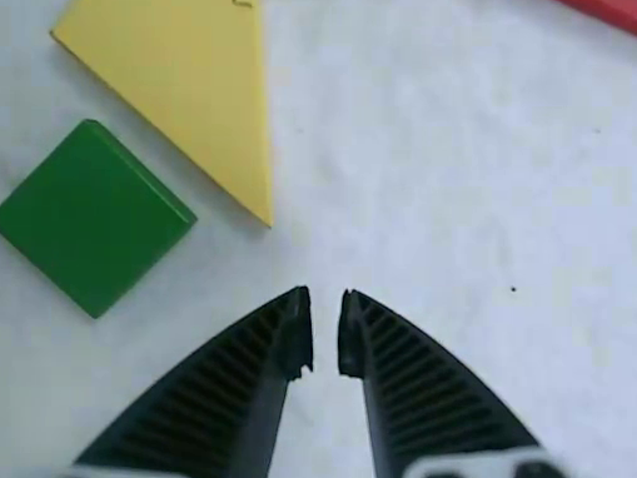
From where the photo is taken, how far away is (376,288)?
145 millimetres

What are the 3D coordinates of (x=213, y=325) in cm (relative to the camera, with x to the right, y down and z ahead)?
(-2.7, 2.2, 14.8)

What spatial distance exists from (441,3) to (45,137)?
0.328ft

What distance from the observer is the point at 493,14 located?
0.437 feet

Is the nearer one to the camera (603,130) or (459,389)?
(459,389)

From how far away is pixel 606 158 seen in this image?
0.14 metres

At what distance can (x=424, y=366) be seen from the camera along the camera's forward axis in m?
0.10

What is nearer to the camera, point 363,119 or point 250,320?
point 250,320

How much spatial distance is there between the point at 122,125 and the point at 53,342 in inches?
2.30

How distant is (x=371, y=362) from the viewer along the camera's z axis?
105mm

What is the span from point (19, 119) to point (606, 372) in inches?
6.31

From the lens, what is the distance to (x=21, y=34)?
13.4 cm

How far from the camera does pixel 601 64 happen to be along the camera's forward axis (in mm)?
135

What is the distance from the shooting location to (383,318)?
11.5 cm

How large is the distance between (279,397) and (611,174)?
97mm

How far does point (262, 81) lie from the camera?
132mm

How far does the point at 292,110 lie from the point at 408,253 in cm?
4.6

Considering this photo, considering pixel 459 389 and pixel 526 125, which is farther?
pixel 526 125

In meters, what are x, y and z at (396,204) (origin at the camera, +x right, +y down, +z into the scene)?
(0.019, -0.009, 0.141)

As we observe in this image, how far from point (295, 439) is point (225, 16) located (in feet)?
0.35

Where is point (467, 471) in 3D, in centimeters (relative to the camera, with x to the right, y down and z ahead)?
(2.0, 3.1, 7.8)
